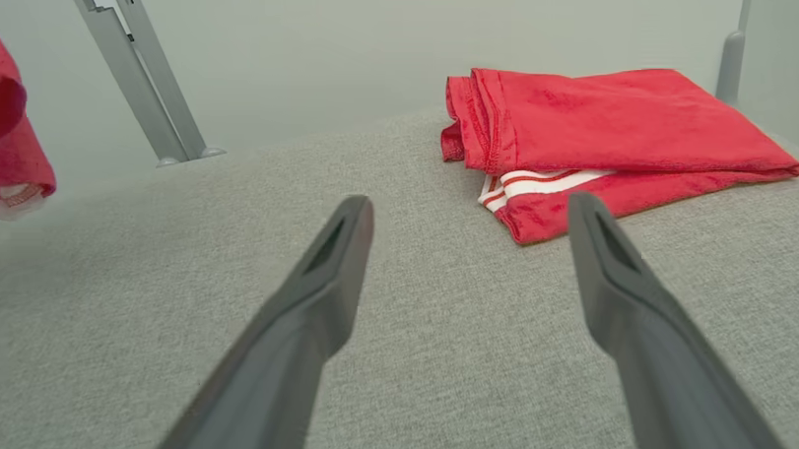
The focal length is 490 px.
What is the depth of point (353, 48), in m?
0.74
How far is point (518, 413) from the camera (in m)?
0.20
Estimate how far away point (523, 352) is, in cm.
22.2
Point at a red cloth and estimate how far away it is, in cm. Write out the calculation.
Pixel: (625, 136)
Opposite edges: (443, 156), (792, 158)
Apparent span = √((792 - 443)² + (158 - 156)²) = 349 px
True span ≈ 23.4 cm
Distance from the camera = focal length × true span / apparent span = 490 × 23.4 / 349 = 32.9 cm
